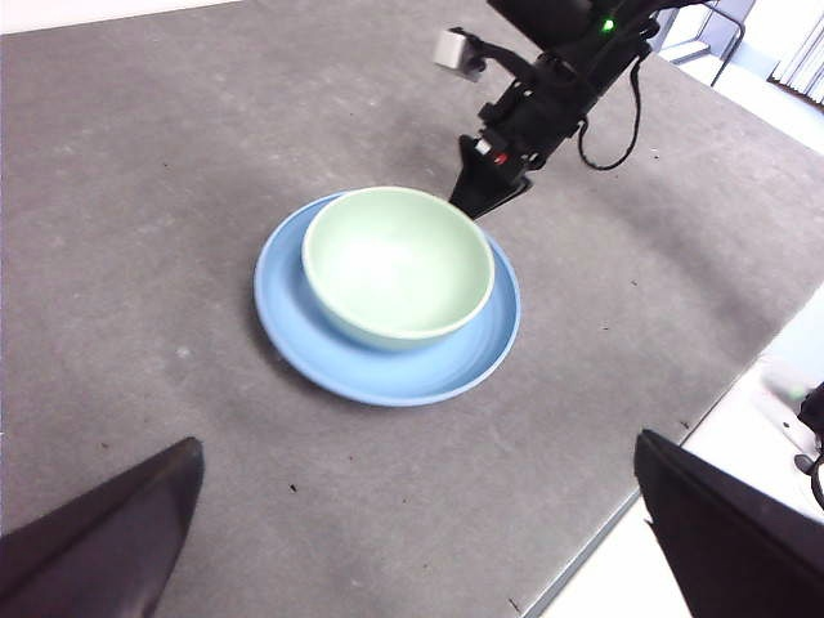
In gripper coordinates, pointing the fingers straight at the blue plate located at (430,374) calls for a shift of 0.2 inches to the right and 5.1 inches down.
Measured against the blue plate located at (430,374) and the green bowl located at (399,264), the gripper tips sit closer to the blue plate.
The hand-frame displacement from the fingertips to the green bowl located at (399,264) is 0.8 inches to the left, 2.6 inches down and 14.5 inches forward.
